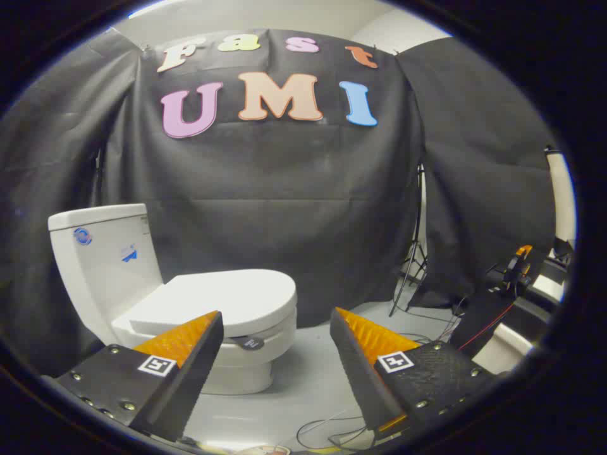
**How far from the camera would you say point [289, 193] is?**
0.820 m.

**Please tell me the depth of point [177, 261] as seen from the camera.**
0.808 m.

**Looking at this photo, what's the depth of point [250, 114]?**
0.725 m.

**Tell me the distance from the viewpoint to point [249, 196].**
0.802 m.

**dist point [304, 197] to point [177, 261]?**
0.656 m.

**Along the viewing direction, how far away is point [304, 197]?**
0.827 m.

